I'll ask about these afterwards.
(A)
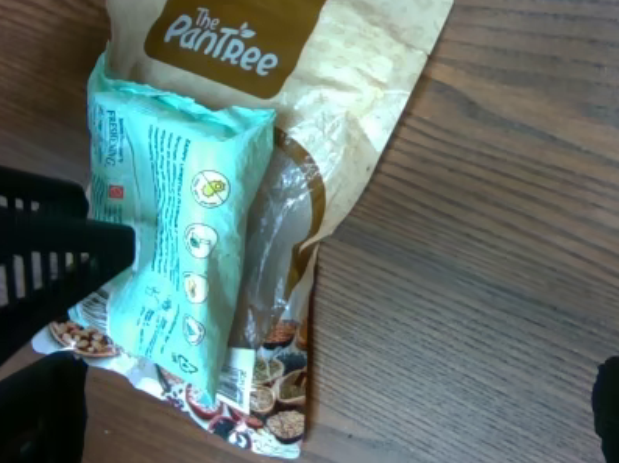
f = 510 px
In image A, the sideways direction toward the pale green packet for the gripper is left.
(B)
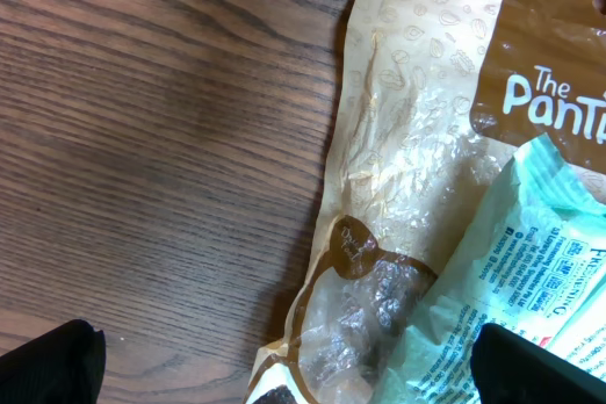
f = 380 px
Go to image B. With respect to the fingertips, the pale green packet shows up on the right side of the frame.
